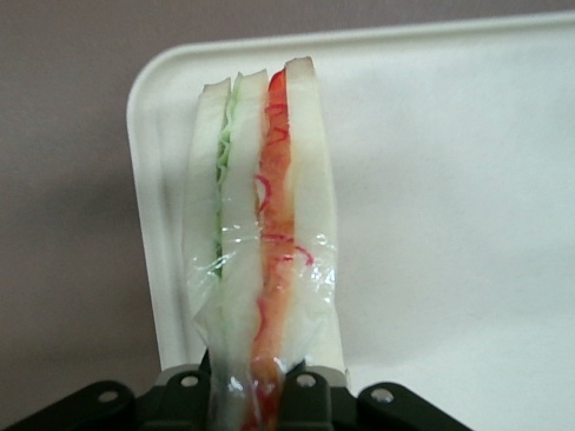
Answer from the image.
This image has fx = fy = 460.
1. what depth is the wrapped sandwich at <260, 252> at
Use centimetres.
Roughly 13.4cm
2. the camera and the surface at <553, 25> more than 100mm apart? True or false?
True
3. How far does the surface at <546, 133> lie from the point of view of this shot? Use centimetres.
Roughly 21.6cm
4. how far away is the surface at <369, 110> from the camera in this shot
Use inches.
Roughly 8.6in
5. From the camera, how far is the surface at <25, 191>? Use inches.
Roughly 9.5in
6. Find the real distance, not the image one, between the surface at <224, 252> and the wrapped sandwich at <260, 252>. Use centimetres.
Roughly 1.1cm
